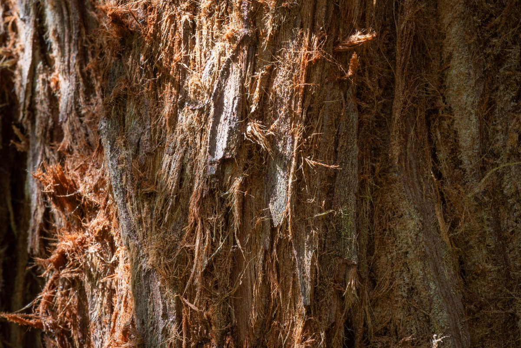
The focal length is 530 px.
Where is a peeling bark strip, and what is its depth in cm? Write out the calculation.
Pixel: (227, 105)
Endpoints: (213, 173), (244, 33)
Size in the image = sqrt((244 - 213)^2 + (173 - 33)^2) = 143 px
Physical size: about 18.6 cm
Depth = focal length * physical size / size in the image = 530 * 18.6 / 143 = 68.9 cm
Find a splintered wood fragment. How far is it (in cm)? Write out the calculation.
Pixel: (354, 41)
Endpoints: (333, 49), (375, 32)
Size in the image = sqrt((375 - 333)^2 + (49 - 32)^2) = 45 px
Physical size: about 6.0 cm
Depth = focal length * physical size / size in the image = 530 * 6.0 / 45 = 70.7 cm
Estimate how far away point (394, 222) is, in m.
0.723
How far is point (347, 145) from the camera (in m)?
0.710
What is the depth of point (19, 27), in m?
0.922
